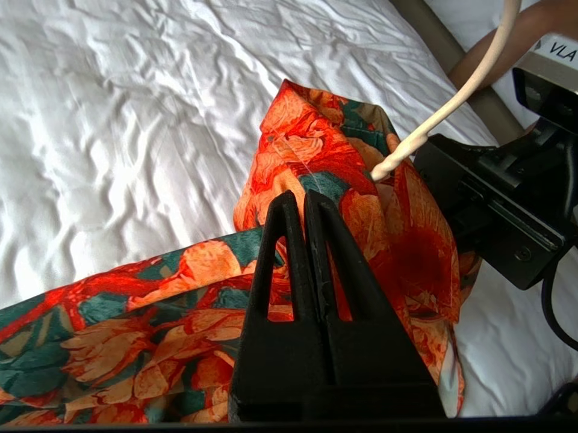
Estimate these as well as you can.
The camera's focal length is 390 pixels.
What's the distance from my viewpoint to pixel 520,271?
~0.258 metres.
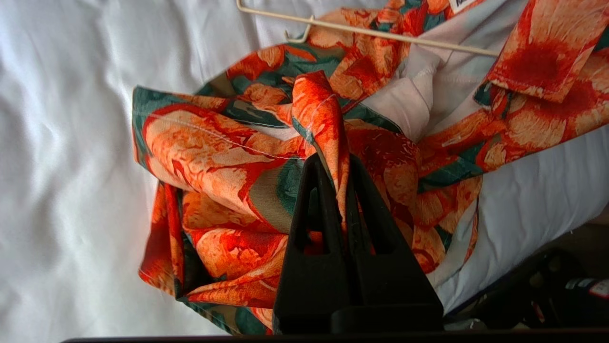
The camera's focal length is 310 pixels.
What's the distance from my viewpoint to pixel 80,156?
~0.229 metres.
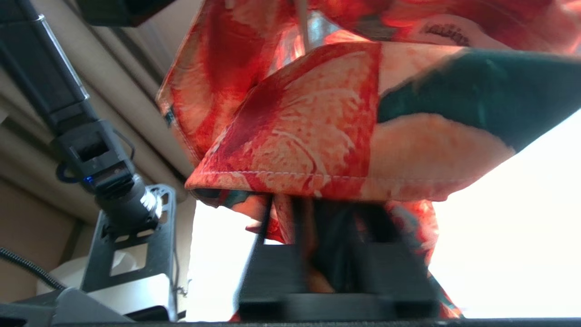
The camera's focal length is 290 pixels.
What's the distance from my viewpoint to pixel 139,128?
~1.248 metres.
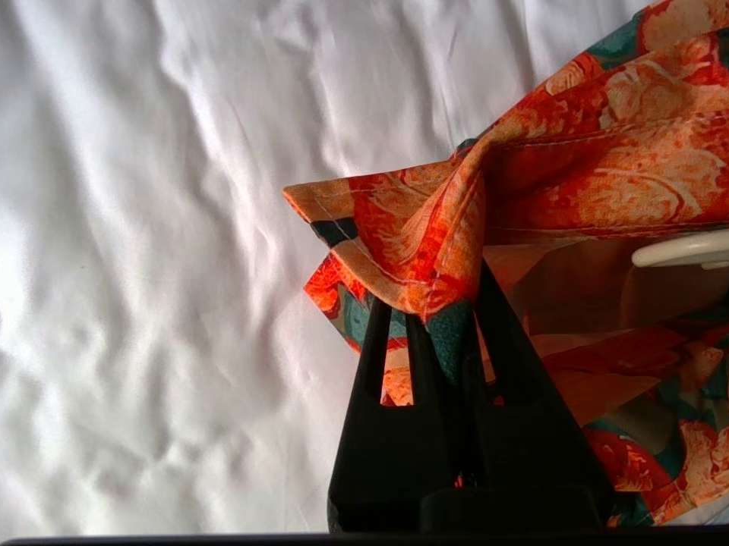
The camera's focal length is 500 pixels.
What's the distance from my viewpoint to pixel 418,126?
~0.272 metres.
